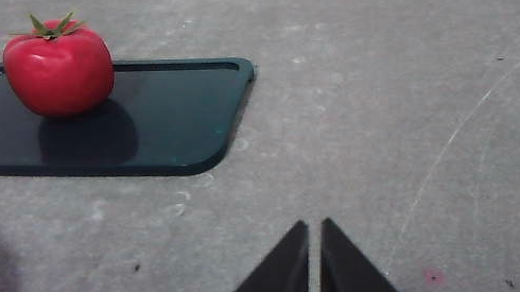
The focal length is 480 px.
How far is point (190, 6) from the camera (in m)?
0.593
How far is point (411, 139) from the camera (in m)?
0.343
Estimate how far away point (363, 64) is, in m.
0.443
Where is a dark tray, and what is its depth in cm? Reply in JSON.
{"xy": [166, 121], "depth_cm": 37.6}
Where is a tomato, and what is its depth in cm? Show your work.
Location: (59, 71)
Endpoints: (26, 106), (91, 29)
Span in pixels = sqrt((91 - 26)**2 + (106 - 29)**2) = 101 px
Physical span ~ 7.6 cm
Depth = focal length * physical span / span in pixels = 480 * 7.6 / 101 = 36.1 cm
